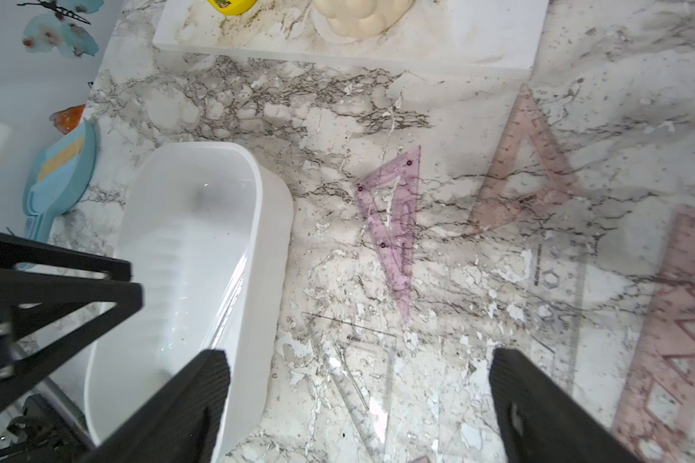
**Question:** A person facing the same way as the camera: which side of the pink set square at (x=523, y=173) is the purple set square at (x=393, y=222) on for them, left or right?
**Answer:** left

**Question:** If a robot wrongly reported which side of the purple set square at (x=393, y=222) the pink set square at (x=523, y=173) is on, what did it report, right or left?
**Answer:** left

